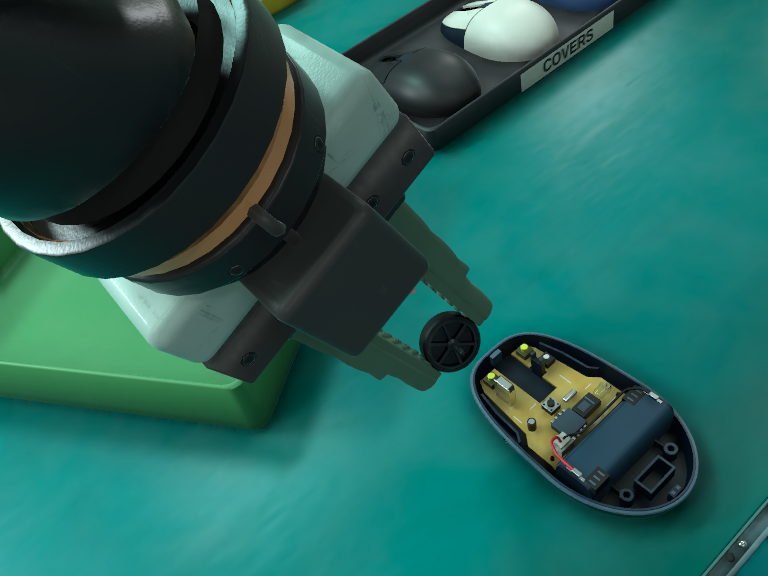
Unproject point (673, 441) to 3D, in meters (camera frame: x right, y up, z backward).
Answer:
(0.124, -0.066, -0.297)

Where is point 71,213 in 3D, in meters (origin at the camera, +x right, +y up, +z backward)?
(-0.057, 0.014, -0.126)

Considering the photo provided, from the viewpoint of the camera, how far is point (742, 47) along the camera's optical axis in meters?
0.476

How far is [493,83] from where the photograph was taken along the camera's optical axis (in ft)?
1.655

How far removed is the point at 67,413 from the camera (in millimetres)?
381

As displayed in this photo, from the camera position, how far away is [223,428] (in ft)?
1.156

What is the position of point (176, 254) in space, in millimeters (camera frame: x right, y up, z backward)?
(-39, 6, -131)

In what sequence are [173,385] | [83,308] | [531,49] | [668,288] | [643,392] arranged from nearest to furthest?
[643,392], [173,385], [668,288], [83,308], [531,49]

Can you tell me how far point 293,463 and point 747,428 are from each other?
20.4 cm

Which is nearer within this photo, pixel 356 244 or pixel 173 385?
pixel 356 244

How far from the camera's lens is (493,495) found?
0.299 m

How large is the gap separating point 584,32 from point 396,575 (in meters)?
0.400

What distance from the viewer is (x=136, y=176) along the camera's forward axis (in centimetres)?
12.2

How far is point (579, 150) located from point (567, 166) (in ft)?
0.056

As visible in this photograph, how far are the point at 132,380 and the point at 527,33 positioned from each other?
0.368m

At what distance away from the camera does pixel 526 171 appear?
0.436 meters

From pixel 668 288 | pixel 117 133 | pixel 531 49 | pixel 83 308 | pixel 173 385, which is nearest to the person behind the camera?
pixel 117 133

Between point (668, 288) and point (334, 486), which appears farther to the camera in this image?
point (668, 288)

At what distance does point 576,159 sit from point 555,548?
248 mm

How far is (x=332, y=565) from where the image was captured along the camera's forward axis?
0.293m

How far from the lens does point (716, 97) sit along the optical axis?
0.446 m

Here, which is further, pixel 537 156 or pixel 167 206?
pixel 537 156

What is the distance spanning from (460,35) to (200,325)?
17.46 inches
